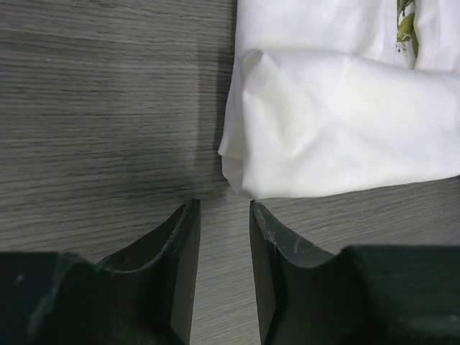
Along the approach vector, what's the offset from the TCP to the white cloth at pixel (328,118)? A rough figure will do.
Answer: 4 cm
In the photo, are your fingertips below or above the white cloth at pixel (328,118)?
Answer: Below
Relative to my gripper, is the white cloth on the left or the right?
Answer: Right
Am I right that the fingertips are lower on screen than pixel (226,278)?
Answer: No
